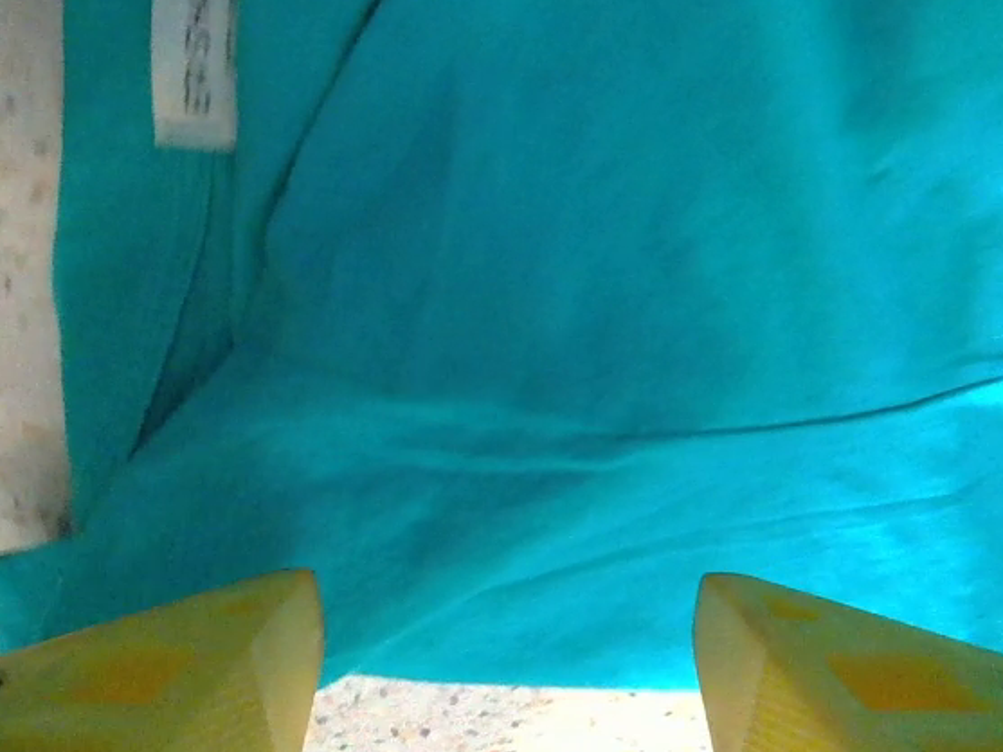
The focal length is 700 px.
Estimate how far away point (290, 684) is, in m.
0.08
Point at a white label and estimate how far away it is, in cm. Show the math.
Location: (197, 31)
Opposite edges: (152, 34), (233, 37)
Apparent size = √((233 - 152)² + (37 - 34)²) = 81 px
Actual size ≈ 1.2 cm
Distance from the camera = focal length · actual size / apparent size = 700 · 1.2 / 81 = 10.4 cm
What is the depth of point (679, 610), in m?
0.14
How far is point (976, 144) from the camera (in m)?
0.13
